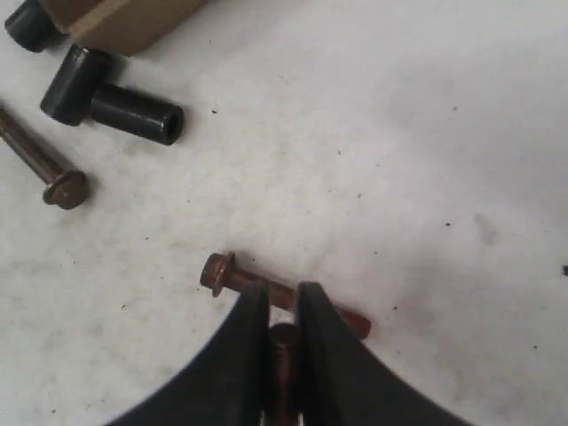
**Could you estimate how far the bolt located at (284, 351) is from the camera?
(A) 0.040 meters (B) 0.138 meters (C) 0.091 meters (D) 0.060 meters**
C

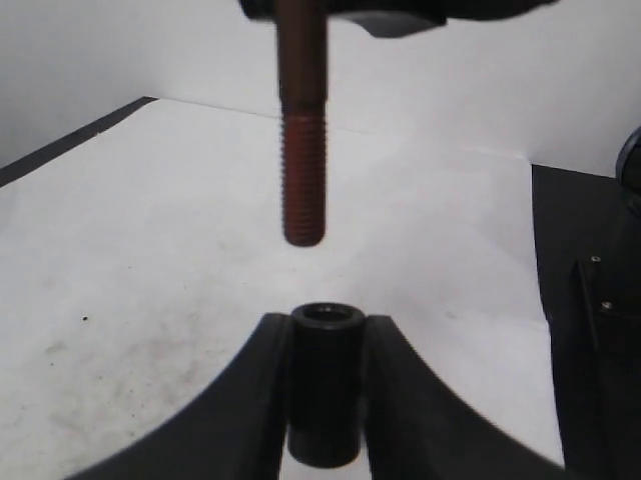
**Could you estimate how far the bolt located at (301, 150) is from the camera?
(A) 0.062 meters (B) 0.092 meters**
B

